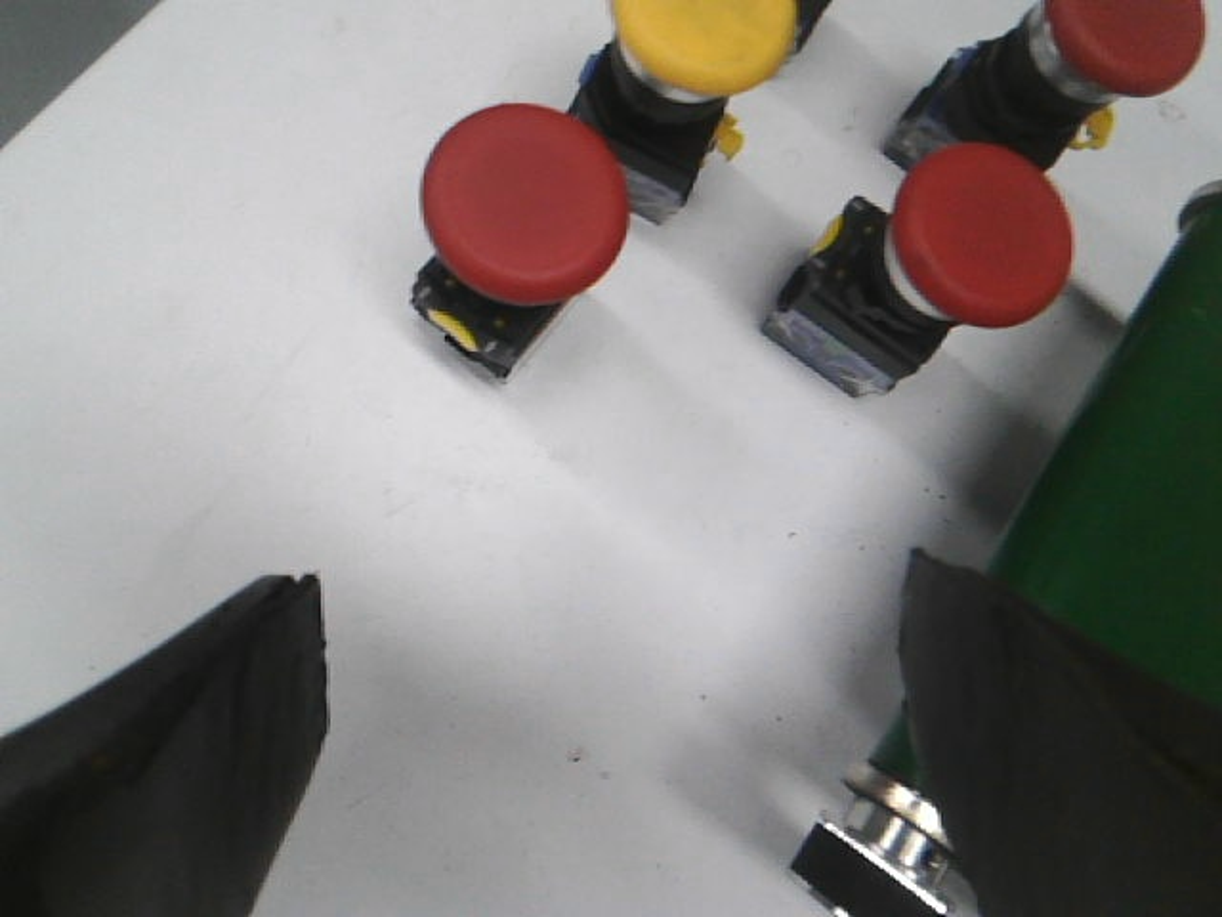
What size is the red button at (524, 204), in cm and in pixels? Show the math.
Physical size ≈ 3.7 cm
Opposite edges: (422, 204), (627, 204)
Size in pixels = 627 − 422 = 205 px
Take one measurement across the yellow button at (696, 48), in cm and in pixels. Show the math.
Physical size ≈ 3.3 cm
Opposite edges: (625, 48), (791, 48)
Size in pixels = 791 − 625 = 166 px
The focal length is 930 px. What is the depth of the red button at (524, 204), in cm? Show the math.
Distance = focal length × physical size / size in pixels = 930 × 3.7 / 205 = 16.8 cm
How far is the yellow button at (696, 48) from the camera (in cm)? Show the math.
Distance = focal length × physical size / size in pixels = 930 × 3.3 / 166 = 18.5 cm
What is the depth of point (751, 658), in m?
0.24
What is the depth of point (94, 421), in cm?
22.0
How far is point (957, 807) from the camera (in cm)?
10.1
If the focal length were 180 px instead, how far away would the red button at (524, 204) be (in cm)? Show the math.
Distance = focal length × physical size / size in pixels = 180 × 3.7 / 205 = 3.2 cm
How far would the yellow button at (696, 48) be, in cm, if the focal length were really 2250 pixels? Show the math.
Distance = focal length × physical size / size in pixels = 2250 × 3.3 / 166 = 44.7 cm
